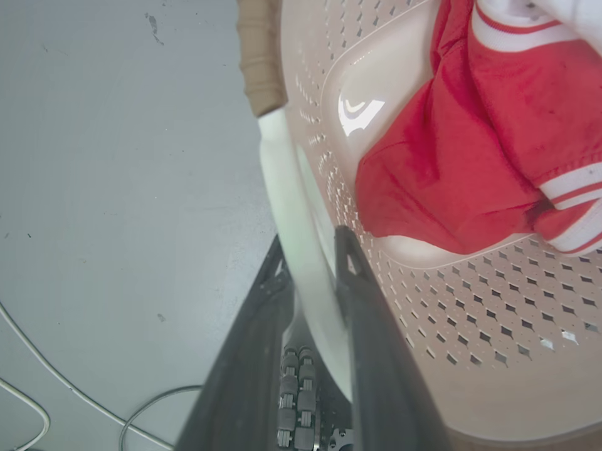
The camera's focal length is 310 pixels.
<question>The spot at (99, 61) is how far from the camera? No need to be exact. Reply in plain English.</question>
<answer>The spot at (99, 61) is at a depth of 16 inches.</answer>
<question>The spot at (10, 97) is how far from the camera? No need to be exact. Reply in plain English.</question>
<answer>The spot at (10, 97) is at a depth of 17 inches.</answer>
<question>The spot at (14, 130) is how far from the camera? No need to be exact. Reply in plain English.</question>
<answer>The spot at (14, 130) is at a depth of 17 inches.</answer>
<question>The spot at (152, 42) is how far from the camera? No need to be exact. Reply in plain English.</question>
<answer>The spot at (152, 42) is at a depth of 15 inches.</answer>
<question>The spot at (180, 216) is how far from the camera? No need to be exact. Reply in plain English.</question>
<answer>The spot at (180, 216) is at a depth of 18 inches.</answer>
